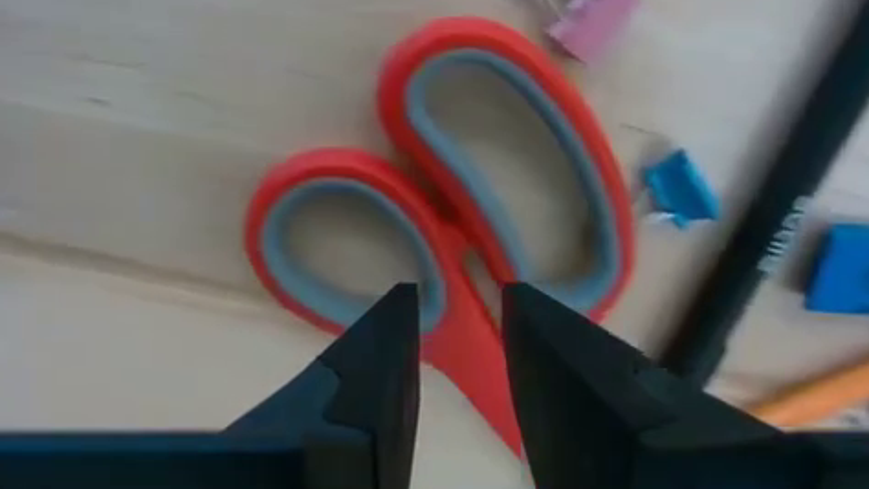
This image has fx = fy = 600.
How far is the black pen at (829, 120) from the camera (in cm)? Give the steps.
Physical size ≈ 1.1 cm
Edge pixels: (804, 106), (849, 132)
Size in pixels = √((849 - 804)² + (132 - 106)²) = 52 px
Depth = focal length × physical size / size in pixels = 600 × 1.1 / 52 = 12.7 cm
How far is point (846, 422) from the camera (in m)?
0.156
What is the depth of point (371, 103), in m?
0.120
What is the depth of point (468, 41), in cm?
11.1
